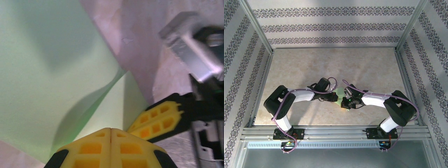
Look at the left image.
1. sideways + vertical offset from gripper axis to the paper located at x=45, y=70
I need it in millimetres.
44 millimeters to the left; 40 millimeters up
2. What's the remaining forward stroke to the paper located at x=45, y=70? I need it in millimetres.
~18 millimeters
